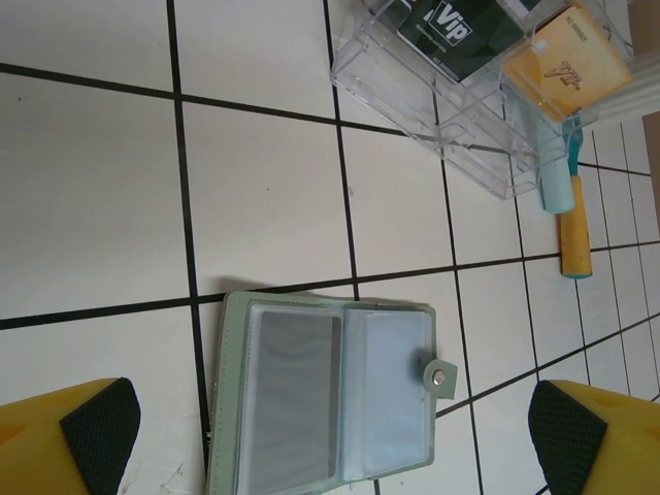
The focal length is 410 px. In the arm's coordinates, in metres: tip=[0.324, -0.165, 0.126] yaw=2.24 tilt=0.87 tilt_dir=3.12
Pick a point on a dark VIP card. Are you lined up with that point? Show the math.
Dark VIP card: at (459, 35)
Going straight down, the gripper lands at: (178, 357)
Error right in the image ≈ 0.141 m
Error up in the image ≈ 0.191 m
Image right, in the arm's axes = (cos(yaw), sin(yaw)) = (cos(2.24), sin(2.24)) = (-0.620, 0.784)
Image up, in the arm's axes = (-sin(yaw), cos(yaw)) = (-0.784, -0.620)
Move = error right × image right + error up × image up = 0.141 × (-0.620, 0.784) + 0.191 × (-0.784, -0.620) = (-0.237, -0.008) m
New position = tip + move = (0.324, -0.165) + (-0.237, -0.008) = (0.087, -0.173) m
Length of the move = √((-0.237)² + (-0.008)²) = 0.237 m
Lined up (within 0.02 m)? 0.237 ≥ 0.02, so no
